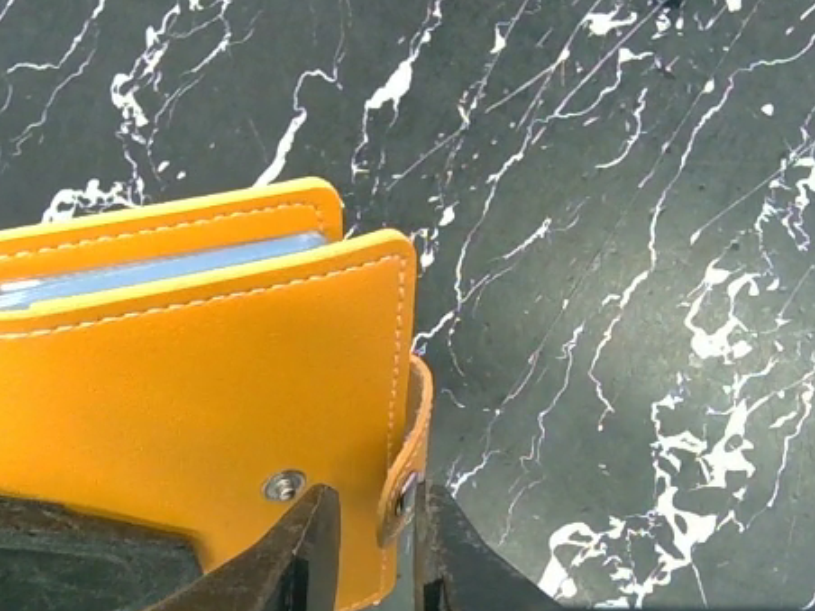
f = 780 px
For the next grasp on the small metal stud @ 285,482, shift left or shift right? I'd say left.
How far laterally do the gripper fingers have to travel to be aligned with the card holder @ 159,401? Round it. 0.03 m to the left, roughly.
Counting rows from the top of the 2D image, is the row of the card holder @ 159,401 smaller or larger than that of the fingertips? The row number is smaller for the card holder @ 159,401.
